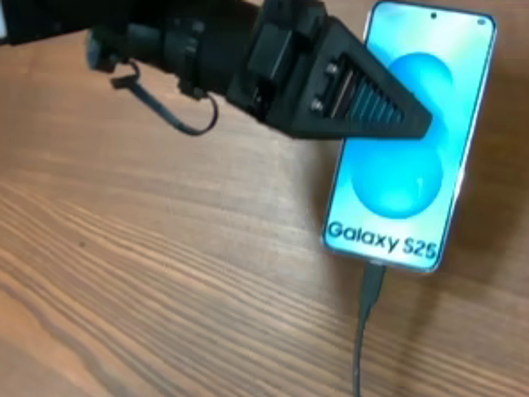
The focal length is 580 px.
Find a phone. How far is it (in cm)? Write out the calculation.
Position in the image: (398, 178)
Endpoints: (382, 263), (436, 7)
Span in pixels = √((436 - 382)² + (263 - 7)²) = 262 px
True span ≈ 14.6 cm
Distance = focal length · true span / span in pixels = 580 · 14.6 / 262 = 32.3 cm
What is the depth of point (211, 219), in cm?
47.4
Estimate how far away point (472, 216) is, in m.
0.36
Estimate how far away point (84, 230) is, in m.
0.55
